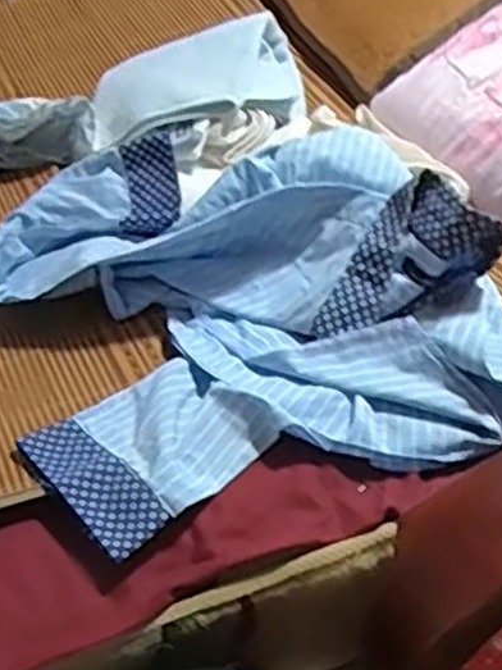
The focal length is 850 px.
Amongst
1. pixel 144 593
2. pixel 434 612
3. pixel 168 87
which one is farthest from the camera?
pixel 168 87

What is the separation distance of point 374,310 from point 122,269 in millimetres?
216

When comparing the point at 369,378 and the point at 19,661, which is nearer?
the point at 19,661

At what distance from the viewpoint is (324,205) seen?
71.1cm

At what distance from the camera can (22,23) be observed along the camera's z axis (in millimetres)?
1152

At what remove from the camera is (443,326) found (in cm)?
62.7

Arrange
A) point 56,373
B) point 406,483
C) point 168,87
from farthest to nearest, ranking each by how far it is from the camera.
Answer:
point 168,87, point 56,373, point 406,483

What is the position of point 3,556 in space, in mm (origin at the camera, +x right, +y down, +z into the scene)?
(-164, 147, 541)

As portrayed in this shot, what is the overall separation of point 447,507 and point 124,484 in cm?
20.9

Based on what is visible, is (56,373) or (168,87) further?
(168,87)

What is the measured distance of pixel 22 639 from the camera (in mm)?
504

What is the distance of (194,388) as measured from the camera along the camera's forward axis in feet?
2.099

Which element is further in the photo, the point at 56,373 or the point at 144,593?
the point at 56,373

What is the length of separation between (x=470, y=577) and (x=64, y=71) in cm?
90.9

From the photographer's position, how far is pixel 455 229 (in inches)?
24.70

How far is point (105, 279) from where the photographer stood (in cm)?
70.8

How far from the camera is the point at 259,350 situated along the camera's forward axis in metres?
0.653

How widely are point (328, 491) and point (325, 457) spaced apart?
0.025m

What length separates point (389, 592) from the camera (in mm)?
478

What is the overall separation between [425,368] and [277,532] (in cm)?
16.3

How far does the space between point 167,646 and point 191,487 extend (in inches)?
4.17

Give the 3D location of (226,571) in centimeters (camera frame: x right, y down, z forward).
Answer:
(-1.6, 15.6, 54.7)

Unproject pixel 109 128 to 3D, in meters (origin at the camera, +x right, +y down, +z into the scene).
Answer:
(-0.145, -0.206, 0.886)
